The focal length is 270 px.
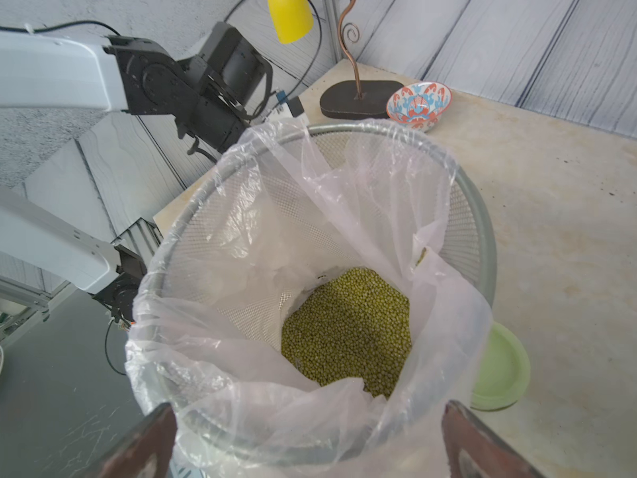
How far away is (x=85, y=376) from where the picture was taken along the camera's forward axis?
0.471 meters

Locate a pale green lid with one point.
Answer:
[501, 368]

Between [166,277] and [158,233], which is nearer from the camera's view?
[166,277]

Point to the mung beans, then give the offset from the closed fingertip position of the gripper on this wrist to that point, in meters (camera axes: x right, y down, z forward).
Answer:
[349, 331], offset (0.044, 0.062, 0.266)

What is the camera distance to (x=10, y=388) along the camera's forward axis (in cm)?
50.1

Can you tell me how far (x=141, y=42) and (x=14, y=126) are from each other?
0.387 meters

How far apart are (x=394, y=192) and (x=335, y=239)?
11.4cm

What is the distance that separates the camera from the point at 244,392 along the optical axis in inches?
5.82

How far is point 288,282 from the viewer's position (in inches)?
13.55

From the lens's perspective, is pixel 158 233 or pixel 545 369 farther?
pixel 158 233

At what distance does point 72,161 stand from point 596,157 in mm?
955

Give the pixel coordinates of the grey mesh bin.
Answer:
(481, 232)

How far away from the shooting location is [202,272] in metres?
0.225

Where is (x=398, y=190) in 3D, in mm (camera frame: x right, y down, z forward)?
(67, -37, 230)

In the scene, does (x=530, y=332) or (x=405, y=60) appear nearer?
(x=530, y=332)

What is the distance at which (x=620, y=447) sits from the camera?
271mm

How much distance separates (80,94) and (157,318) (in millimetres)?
243

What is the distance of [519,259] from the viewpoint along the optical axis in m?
0.395

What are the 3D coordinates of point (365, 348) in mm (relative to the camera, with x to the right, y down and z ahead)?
(60, 132, 340)

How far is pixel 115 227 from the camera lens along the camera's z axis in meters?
0.650
